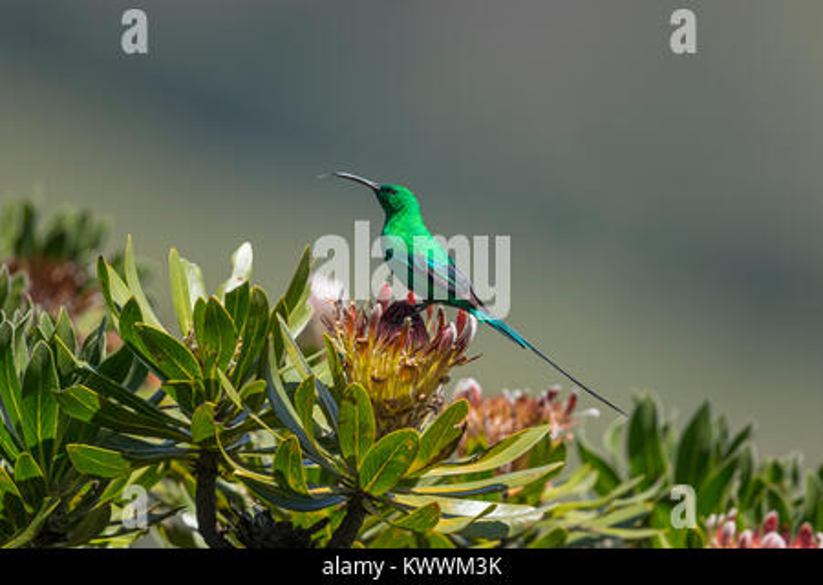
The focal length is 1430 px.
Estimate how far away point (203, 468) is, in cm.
83.6
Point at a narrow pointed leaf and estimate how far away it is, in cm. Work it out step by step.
Position in the image: (494, 454)
Opposite edges: (423, 476), (549, 430)
Apparent size = √((549 - 423)² + (476 - 430)²) = 134 px
Real size ≈ 8.1 cm
Distance = focal length × real size / apparent size = 1430 × 8.1 / 134 = 86.4 cm
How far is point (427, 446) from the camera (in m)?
0.84
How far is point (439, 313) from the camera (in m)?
0.93
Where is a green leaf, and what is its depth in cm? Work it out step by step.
Position in the image: (491, 483)
Opposite edges: (412, 492), (558, 470)
Apparent size = √((558 - 412)² + (492 - 470)²) = 148 px
Real size ≈ 8.8 cm
Distance = focal length × real size / apparent size = 1430 × 8.8 / 148 = 85.0 cm
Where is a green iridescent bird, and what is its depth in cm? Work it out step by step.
Position in the image: (434, 264)
Opposite edges: (335, 172), (624, 414)
Apparent size = √((624 - 335)² + (414 - 172)²) = 377 px
Real size ≈ 25.1 cm
Distance = focal length × real size / apparent size = 1430 × 25.1 / 377 = 95.2 cm
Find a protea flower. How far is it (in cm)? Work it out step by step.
Position in the image: (399, 355)
Opposite edges: (333, 304), (441, 386)
Apparent size = √((441 - 333)² + (386 - 304)²) = 136 px
Real size ≈ 8.6 cm
Distance = focal length × real size / apparent size = 1430 × 8.6 / 136 = 90.4 cm
